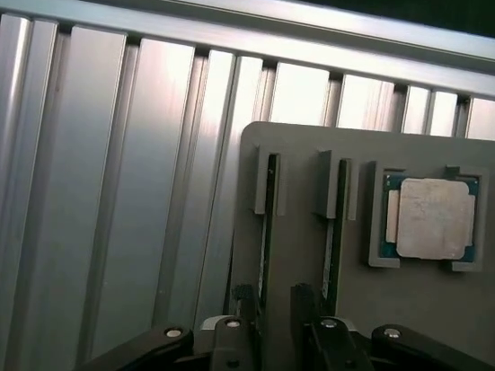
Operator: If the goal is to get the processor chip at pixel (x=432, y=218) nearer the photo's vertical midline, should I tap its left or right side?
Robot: right
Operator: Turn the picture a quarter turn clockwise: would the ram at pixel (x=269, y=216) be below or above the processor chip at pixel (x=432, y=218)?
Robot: above
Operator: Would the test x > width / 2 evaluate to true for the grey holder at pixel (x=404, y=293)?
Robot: yes
